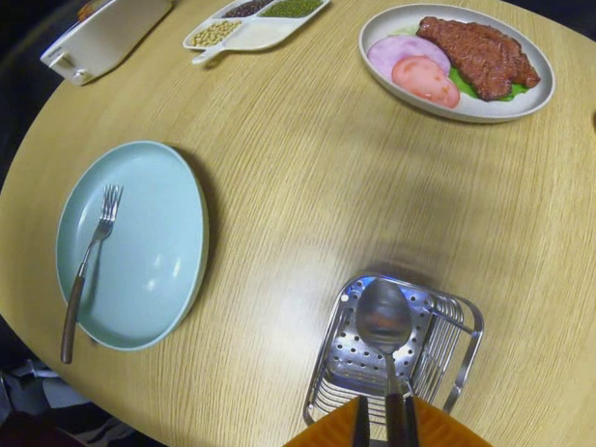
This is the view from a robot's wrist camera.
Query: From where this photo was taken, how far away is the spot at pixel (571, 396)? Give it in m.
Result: About 0.169 metres.
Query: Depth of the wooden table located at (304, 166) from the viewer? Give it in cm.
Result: About 26.7 centimetres.
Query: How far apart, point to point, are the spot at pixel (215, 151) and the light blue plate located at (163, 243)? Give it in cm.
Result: About 10.6 centimetres.
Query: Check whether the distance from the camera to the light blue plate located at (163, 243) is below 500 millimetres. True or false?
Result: True.
